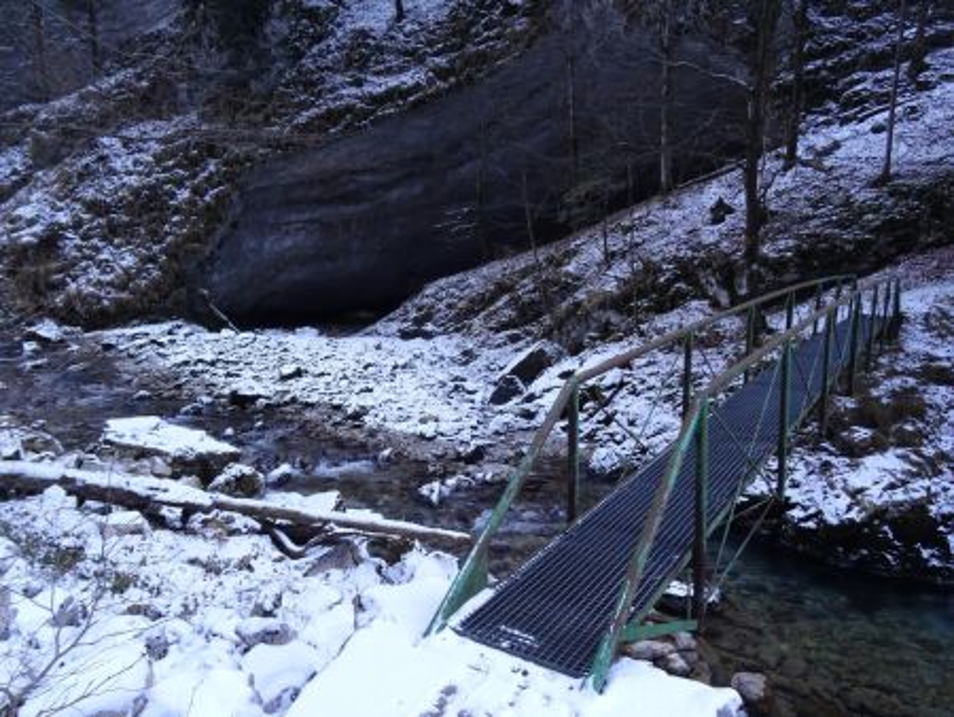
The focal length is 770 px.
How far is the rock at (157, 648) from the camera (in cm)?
467.4
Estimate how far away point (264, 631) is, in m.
4.86
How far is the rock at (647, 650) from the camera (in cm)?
468.0
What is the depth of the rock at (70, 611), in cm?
481.4
